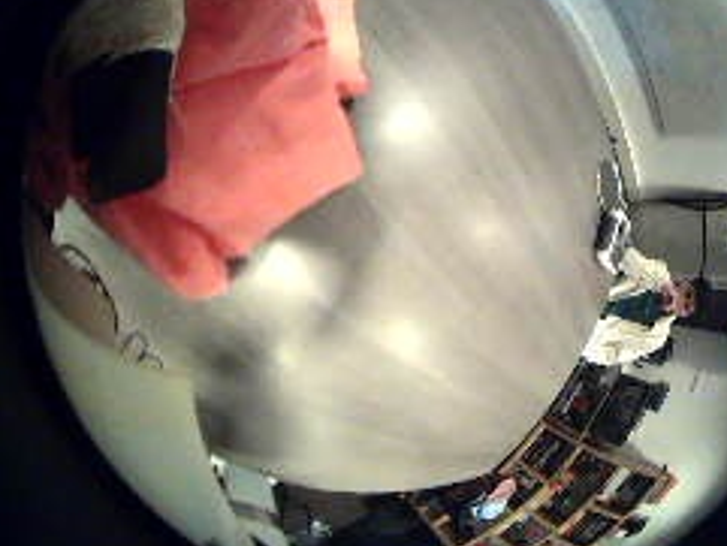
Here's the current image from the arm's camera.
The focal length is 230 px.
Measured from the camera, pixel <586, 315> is 43.7 cm away.
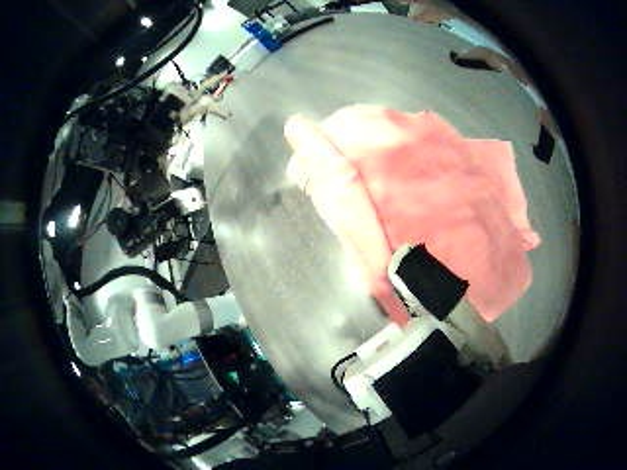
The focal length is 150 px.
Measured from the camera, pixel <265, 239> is 27.6 cm away.
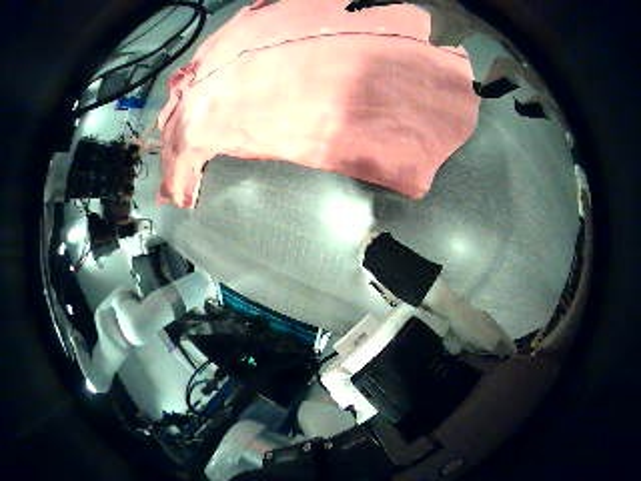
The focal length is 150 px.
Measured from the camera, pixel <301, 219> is 17.3 cm away.
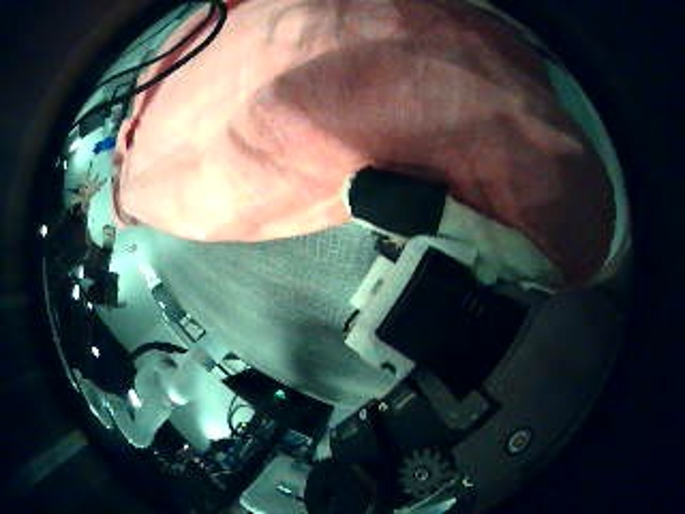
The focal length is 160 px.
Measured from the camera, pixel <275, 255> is 8.8 cm away.
